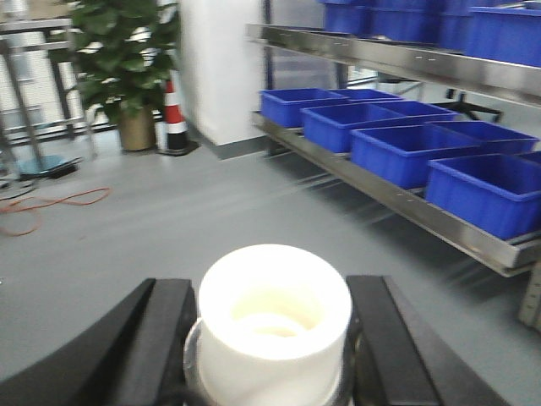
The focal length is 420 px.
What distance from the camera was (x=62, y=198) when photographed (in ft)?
8.011

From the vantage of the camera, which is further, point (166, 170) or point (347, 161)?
point (166, 170)

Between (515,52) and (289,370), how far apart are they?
4.667 ft

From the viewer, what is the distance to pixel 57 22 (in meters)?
2.668

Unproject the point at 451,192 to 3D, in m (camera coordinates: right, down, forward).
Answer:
(0.686, 0.029, 1.498)

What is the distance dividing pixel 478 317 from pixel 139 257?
1419 mm

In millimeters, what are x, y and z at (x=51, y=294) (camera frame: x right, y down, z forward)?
(-846, 449, 1701)

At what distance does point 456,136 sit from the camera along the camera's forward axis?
1.970 m

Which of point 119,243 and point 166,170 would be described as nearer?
point 119,243

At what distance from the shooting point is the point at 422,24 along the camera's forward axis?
196.6 cm

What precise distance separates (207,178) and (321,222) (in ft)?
2.815

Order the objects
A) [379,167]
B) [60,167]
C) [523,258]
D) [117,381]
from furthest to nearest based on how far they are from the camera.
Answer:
[60,167] > [379,167] > [523,258] > [117,381]

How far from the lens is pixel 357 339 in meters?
0.102

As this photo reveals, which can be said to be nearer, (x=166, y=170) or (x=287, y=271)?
(x=287, y=271)

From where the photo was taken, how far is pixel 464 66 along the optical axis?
133.4 cm

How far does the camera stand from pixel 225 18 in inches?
100.12

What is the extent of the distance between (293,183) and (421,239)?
846 mm

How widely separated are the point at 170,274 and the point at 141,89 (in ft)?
5.143

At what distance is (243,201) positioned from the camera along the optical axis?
237.3 cm

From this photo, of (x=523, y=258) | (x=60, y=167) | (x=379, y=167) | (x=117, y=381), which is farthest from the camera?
(x=60, y=167)

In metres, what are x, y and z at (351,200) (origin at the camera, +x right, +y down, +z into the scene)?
(0.518, 0.094, 2.370)

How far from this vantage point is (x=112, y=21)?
8.358ft

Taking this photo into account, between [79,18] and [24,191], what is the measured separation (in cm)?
113.1
